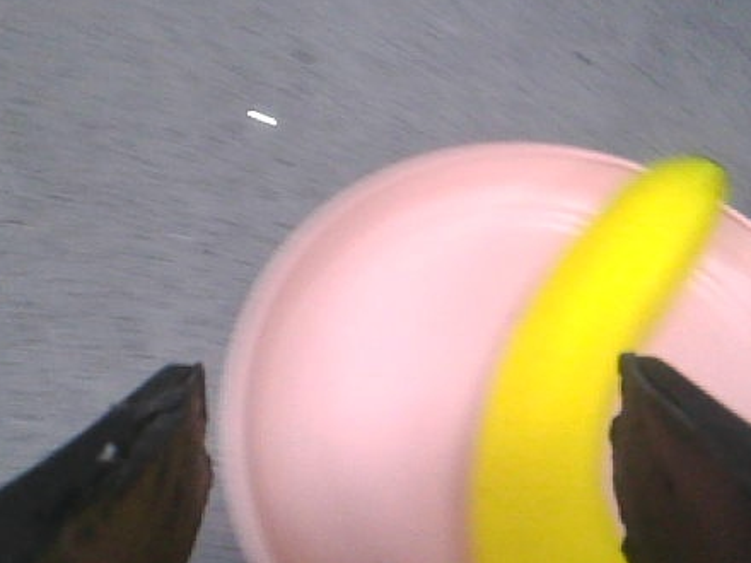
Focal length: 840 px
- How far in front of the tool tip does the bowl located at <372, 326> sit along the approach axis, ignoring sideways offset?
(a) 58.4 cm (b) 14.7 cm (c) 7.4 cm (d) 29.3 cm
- (b)
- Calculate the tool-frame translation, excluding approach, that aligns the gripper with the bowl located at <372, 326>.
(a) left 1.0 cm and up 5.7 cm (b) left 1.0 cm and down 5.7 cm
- (b)
